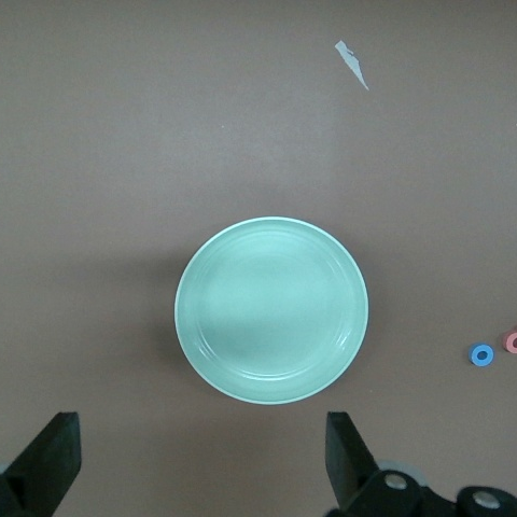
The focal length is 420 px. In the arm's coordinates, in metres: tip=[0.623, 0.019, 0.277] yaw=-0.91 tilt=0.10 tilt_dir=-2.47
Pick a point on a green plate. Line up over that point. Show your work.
Green plate: at (271, 302)
Going straight down, the gripper lands at: (220, 273)
Offset right in the image ≈ 0.053 m
Offset up in the image ≈ -0.033 m
Image right, in the arm's axes = (cos(yaw), sin(yaw)) = (cos(-0.91), sin(-0.91)) = (0.614, -0.790)
Image up, in the arm's axes = (-sin(yaw), cos(yaw)) = (0.790, 0.614)
Move = offset right · image right + offset up · image up = 0.053 · (0.614, -0.790) + (-0.033) · (0.790, 0.614) = (0.006, -0.062) m
Goal = tip + move = (0.623, 0.019) + (0.006, -0.062) = (0.629, -0.043) m
Length of the move = √(0.006² + (-0.062)²) = 0.062 m
Lined up already (within 0.02 m)? 0.062 ≥ 0.02, so no
